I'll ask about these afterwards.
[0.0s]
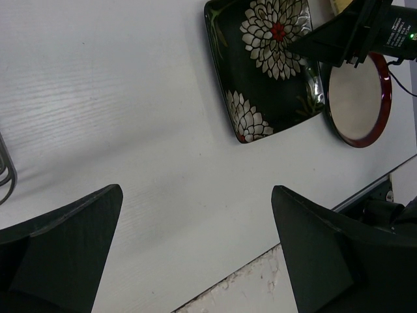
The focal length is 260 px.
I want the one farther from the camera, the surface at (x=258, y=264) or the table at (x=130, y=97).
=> The surface at (x=258, y=264).
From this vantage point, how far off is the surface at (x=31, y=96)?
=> 25.3cm.
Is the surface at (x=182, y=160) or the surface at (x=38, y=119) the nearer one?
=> The surface at (x=38, y=119).
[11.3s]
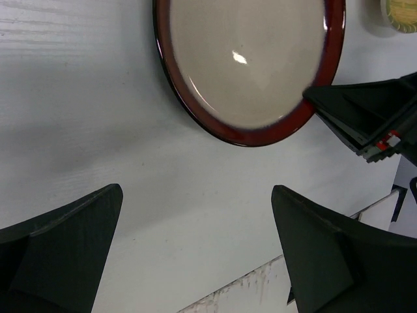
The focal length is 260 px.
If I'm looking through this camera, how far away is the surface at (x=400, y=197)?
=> 62.3cm.
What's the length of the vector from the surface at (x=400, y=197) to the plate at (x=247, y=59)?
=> 61.7cm.
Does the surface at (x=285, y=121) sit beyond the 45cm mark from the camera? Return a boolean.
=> False
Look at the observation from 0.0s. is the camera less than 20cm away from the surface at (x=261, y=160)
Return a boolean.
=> False
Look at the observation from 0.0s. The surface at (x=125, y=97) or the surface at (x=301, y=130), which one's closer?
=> The surface at (x=125, y=97).
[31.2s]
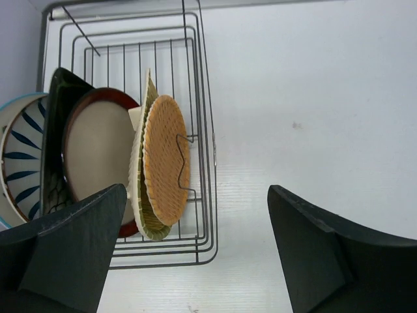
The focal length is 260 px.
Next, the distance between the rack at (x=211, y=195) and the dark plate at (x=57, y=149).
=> 25.2cm.
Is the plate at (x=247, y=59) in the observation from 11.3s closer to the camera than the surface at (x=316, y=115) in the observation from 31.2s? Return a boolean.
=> True
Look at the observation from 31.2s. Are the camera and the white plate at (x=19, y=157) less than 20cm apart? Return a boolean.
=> False
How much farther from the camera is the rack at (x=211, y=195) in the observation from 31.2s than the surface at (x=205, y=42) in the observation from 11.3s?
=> 22.9cm.
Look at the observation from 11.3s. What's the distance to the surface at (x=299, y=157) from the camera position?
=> 33.8cm.
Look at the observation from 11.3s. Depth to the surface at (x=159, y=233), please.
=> 24.8cm.
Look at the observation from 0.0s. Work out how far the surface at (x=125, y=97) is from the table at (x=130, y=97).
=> 0.6cm.
